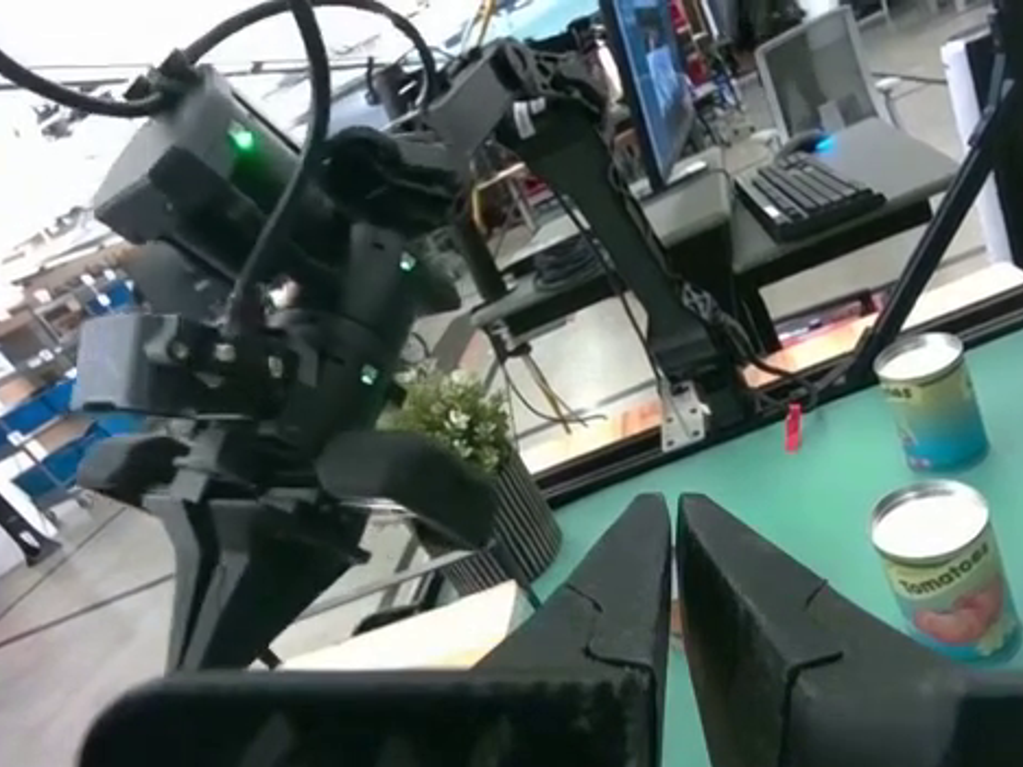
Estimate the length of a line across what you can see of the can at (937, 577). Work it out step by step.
Physical size ≈ 6.2 cm
Edges: (893, 590), (1000, 560)
Size in the image = √((1000 - 893)² + (590 - 560)²) = 111 px
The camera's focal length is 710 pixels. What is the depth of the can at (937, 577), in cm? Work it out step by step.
Distance from the camera = focal length · physical size / size in the image = 710 · 6.2 / 111 = 39.7 cm
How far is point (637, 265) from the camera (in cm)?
64.9
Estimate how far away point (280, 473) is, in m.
0.28
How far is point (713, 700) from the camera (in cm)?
8.1
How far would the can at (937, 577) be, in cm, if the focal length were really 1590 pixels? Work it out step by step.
Distance from the camera = focal length · physical size / size in the image = 1590 · 6.2 / 111 = 88.8 cm
